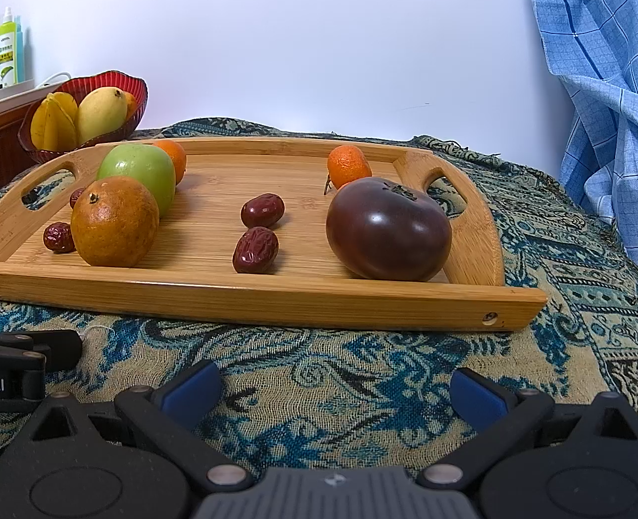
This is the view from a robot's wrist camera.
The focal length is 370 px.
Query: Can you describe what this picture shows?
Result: A robot gripper faces a wooden tray of assorted fruit on a patterned cloth, with a red bowl of more fruit behind it and a blue checked cloth hanging at the right.
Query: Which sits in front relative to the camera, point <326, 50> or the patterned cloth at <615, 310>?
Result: patterned cloth at <615, 310>
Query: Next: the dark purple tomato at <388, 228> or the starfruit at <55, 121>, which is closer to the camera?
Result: dark purple tomato
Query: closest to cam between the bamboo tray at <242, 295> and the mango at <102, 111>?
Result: bamboo tray
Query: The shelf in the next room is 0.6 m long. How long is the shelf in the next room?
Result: 0.6 m
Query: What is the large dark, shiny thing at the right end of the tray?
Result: It is a dark purplish-brown tomato.
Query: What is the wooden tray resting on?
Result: A patterned cloth.
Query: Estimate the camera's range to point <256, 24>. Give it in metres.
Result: 0.575
